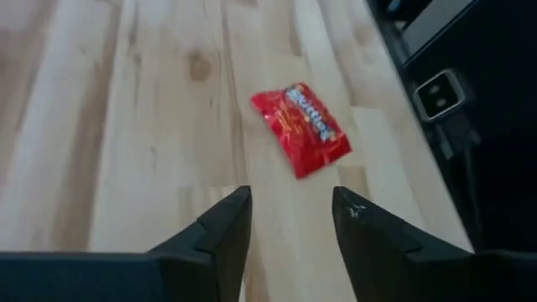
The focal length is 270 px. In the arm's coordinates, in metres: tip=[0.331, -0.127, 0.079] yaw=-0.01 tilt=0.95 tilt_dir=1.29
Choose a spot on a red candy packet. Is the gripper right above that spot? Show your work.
Red candy packet: at (312, 137)
Where the gripper would land: (239, 247)
Error right in the image ~ 0.056 m
Error up in the image ~ 0.094 m
Image right, in the arm's axes = (cos(yaw), sin(yaw)) = (cos(-0.01), sin(-0.01)) = (1.000, -0.010)
Image up, in the arm's axes = (-sin(yaw), cos(yaw)) = (0.010, 1.000)
Move = error right * image right + error up * image up = 0.056 * (1.000, -0.010) + 0.094 * (0.010, 1.000) = (0.057, 0.093) m
Target = tip + move = (0.331, -0.127) + (0.057, 0.093) = (0.388, -0.034) m
Length of the move = sqrt(0.057**2 + 0.093**2) = 0.109 m
Lined up (within 0.02 m)? 0.109 >= 0.02, so no
